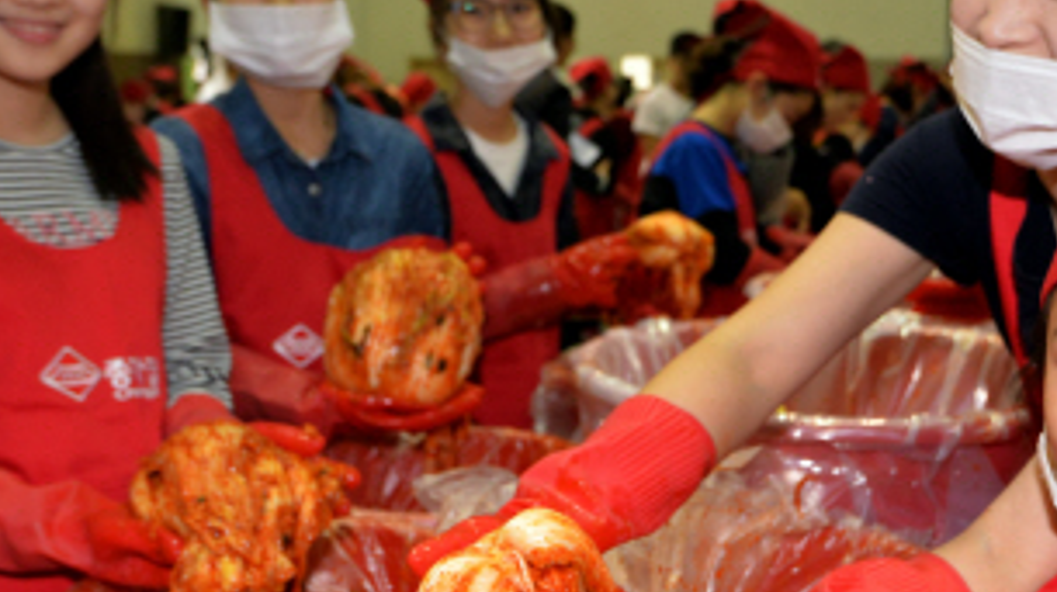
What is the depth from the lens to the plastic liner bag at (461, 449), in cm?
176.9
